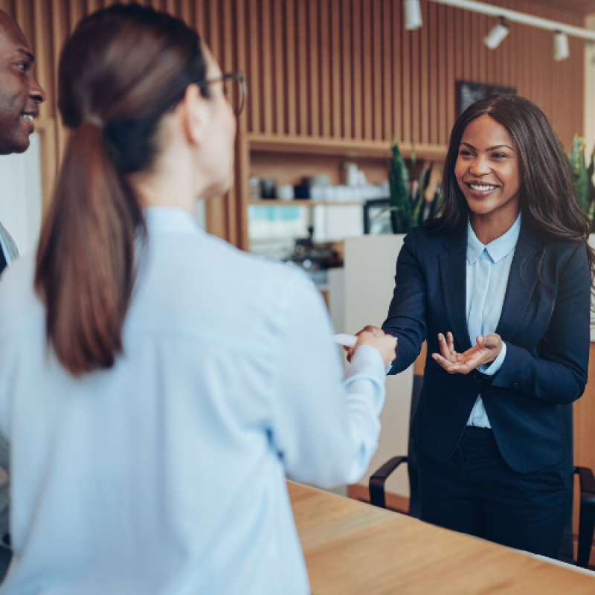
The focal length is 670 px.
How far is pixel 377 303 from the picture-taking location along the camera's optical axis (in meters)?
3.38

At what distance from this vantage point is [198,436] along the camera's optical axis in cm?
67

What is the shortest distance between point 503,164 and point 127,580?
1.29 meters

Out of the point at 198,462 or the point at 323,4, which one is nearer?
the point at 198,462

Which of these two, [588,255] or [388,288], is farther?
[388,288]

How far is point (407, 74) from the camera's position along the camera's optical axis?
6.80 metres

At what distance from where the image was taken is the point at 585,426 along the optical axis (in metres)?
2.74

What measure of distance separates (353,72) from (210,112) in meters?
5.96

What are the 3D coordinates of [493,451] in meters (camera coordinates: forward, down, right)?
(1.59, 0.36, 0.46)

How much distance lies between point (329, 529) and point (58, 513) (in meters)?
0.71

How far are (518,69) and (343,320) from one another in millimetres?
4891

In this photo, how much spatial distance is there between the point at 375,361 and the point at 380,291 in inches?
97.2

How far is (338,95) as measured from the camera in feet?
20.6

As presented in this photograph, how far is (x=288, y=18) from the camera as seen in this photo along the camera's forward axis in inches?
232

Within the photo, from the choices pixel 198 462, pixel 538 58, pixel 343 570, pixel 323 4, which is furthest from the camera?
pixel 538 58

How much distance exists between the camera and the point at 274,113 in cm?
588

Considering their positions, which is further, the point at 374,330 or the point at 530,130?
the point at 530,130

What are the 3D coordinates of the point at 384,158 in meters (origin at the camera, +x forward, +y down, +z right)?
(7.02, -1.45, 0.91)

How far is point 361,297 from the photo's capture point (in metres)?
3.45

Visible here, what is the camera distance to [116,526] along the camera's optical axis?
2.29 ft

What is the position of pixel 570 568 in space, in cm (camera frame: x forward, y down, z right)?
(112, 45, 45)

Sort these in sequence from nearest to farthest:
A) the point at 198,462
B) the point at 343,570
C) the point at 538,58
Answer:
the point at 198,462 → the point at 343,570 → the point at 538,58

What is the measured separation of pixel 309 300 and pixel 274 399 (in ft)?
0.35
